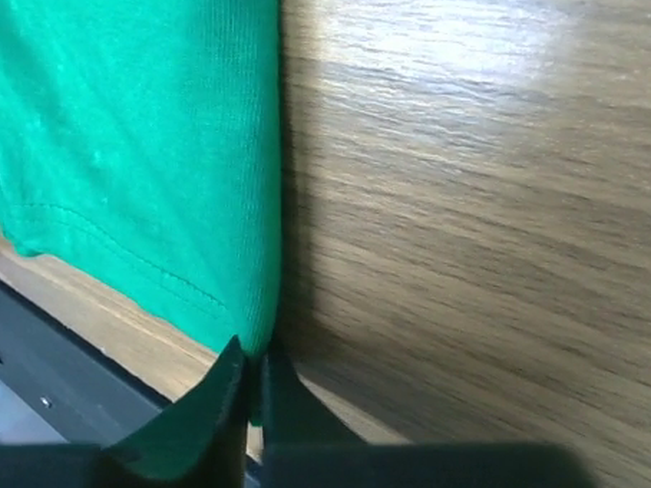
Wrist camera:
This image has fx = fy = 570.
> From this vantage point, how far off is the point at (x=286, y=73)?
103 millimetres
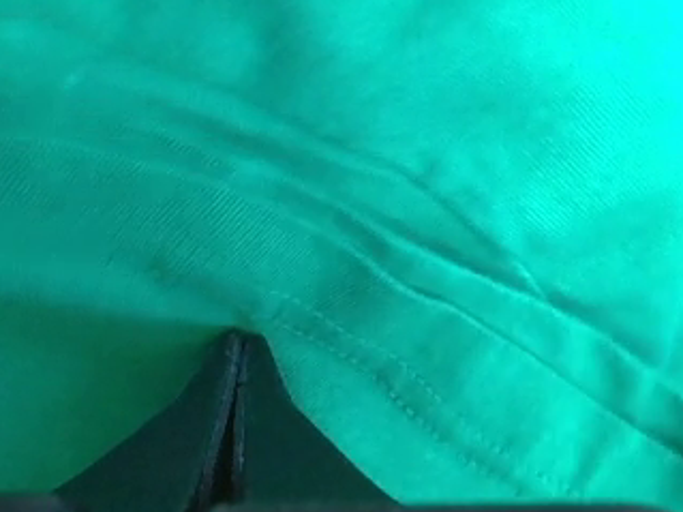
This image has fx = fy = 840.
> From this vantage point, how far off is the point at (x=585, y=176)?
164 millimetres
